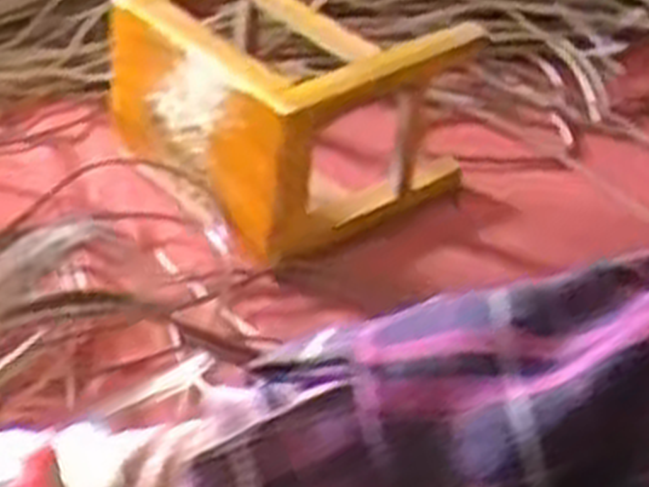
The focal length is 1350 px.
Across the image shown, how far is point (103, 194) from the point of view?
1.46 meters

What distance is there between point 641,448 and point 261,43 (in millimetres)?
1417

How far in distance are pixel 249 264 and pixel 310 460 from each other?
3.795 ft

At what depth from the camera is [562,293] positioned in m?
0.23

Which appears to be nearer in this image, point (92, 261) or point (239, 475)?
point (239, 475)

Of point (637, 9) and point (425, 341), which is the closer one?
point (425, 341)

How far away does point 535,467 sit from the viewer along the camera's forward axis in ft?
0.67

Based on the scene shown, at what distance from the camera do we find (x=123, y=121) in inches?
58.08

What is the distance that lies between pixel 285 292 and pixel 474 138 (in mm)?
396

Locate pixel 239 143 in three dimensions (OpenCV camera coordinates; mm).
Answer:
(-83, -97, 1322)

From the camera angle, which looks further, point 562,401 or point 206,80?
point 206,80

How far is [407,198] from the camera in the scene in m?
1.48

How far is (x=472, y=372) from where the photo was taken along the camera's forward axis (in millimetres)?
218

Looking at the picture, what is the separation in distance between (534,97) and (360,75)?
0.42 metres

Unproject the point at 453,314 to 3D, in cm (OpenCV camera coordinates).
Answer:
(2.2, 1.2, 23.1)

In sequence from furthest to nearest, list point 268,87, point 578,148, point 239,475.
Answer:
point 578,148 → point 268,87 → point 239,475

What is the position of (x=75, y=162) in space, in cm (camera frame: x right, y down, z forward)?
(-27.5, -9.0, 148.4)

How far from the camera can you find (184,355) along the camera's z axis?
126.7 cm

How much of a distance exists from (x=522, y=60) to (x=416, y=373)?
1.53 m

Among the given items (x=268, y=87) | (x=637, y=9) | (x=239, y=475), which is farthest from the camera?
(x=637, y=9)

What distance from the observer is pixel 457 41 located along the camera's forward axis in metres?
1.36

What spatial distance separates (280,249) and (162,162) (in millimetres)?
174

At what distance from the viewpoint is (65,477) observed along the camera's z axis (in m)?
0.21
